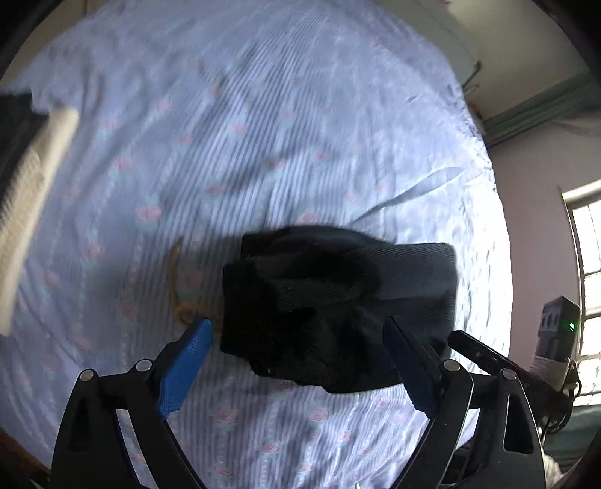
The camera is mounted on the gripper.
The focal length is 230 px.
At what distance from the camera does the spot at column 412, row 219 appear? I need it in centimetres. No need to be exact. Around 33cm.
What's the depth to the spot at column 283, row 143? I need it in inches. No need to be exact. I'd say 10in.
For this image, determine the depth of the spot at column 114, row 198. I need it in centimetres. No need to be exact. Close to 17cm.
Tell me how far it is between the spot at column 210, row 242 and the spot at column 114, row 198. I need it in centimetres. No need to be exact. It's about 11cm.
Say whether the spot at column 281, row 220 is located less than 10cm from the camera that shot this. no
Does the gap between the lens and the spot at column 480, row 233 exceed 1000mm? no
